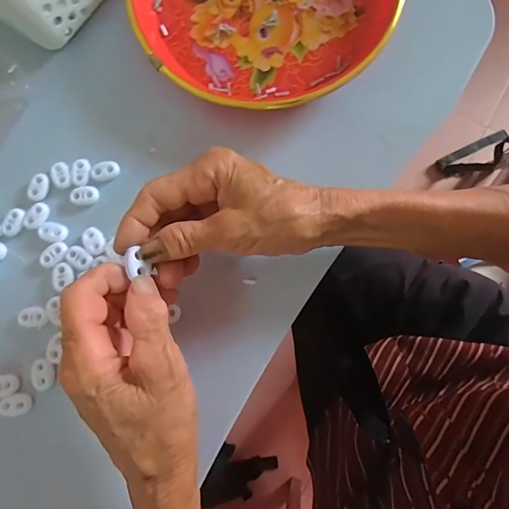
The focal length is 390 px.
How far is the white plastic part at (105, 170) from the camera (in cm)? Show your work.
Edges: (90, 171), (120, 171)
Actual size ≈ 2.4 cm
Size in the image = 120 - 90 = 30 px
Depth = focal length * actual size / size in the image = 390 * 2.4 / 30 = 31.2 cm
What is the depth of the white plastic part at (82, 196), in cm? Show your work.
Edges: (69, 196), (99, 196)
Actual size ≈ 2.4 cm
Size in the image = 99 - 69 = 30 px
Depth = focal length * actual size / size in the image = 390 * 2.4 / 30 = 31.2 cm
